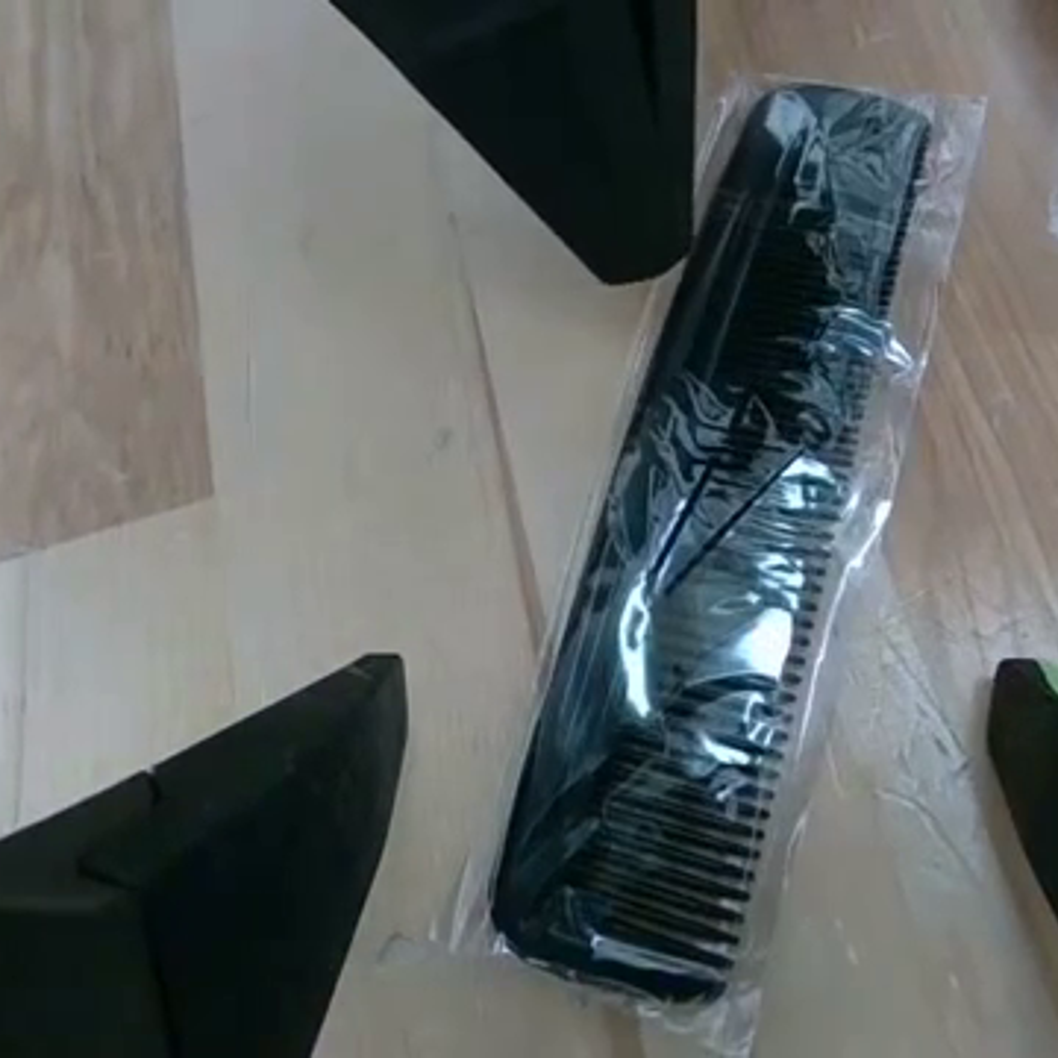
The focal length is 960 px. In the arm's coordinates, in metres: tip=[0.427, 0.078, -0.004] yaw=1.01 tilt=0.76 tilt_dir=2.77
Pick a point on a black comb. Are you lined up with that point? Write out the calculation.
Black comb: pixel (633, 850)
Where the gripper would land, going straight down: (710, 709)
Offset right in the image ≈ -0.010 m
Offset up in the image ≈ -0.016 m
Image right, in the arm's axes = (cos(yaw), sin(yaw)) = (cos(1.01), sin(1.01)) = (0.532, 0.847)
Image up, in the arm's axes = (-sin(yaw), cos(yaw)) = (-0.847, 0.532)
Move = offset right × image right + offset up × image up = -0.010 × (0.532, 0.847) + (-0.016) × (-0.847, 0.532) = (0.008, -0.017) m
Target = tip + move = (0.427, 0.078) + (0.008, -0.017) = (0.435, 0.061) m
Length of the move = √(0.008² + (-0.017)²) = 0.019 m
Lined up (within 0.02 m)? 0.019 < 0.02, so yes
